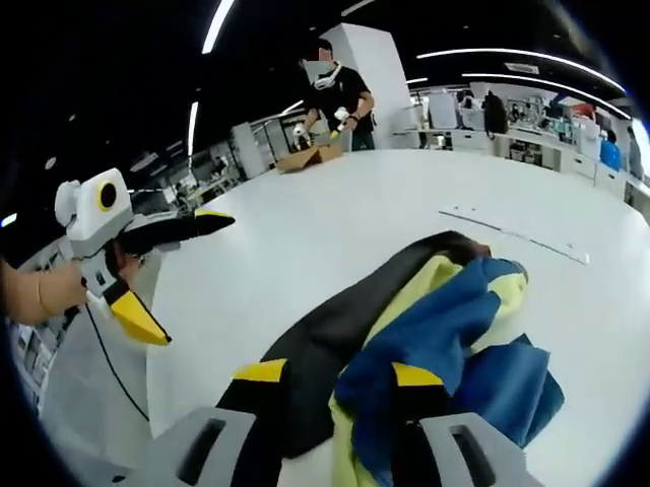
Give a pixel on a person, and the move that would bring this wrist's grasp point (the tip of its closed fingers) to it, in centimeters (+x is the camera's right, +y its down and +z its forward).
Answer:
(340, 91), offset (3.1, -116.2, 92.6)

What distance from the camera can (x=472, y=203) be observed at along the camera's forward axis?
352mm

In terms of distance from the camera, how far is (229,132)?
14.255 ft

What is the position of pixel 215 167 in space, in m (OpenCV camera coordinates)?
(-3.060, -2.491, 4.557)

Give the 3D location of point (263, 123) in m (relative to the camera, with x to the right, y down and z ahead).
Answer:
(-1.880, -3.757, 4.615)

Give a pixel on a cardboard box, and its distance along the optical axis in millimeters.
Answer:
(309, 155), 1007 millimeters

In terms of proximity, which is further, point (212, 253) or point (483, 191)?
point (212, 253)

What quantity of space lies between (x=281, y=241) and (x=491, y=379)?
1.313ft

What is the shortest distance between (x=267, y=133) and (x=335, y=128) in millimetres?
4611

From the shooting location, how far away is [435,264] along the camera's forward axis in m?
0.219

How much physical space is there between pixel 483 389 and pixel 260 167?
597.6 cm

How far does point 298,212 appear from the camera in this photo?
0.531 metres

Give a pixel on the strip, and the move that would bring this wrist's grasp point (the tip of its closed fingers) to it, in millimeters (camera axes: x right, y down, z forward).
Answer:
[479,222], offset (232, -125, 168)

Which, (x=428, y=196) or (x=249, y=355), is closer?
(x=249, y=355)

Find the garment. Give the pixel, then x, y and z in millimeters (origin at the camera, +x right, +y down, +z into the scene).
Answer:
[437, 335], at (68, 47, 125)

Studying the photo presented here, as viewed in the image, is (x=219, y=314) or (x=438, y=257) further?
(x=219, y=314)

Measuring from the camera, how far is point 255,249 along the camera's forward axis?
16.97 inches

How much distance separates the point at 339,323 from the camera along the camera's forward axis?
0.683 feet

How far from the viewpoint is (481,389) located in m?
0.095

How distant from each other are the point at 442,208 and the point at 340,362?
0.336 metres

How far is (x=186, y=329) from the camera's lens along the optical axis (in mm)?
276
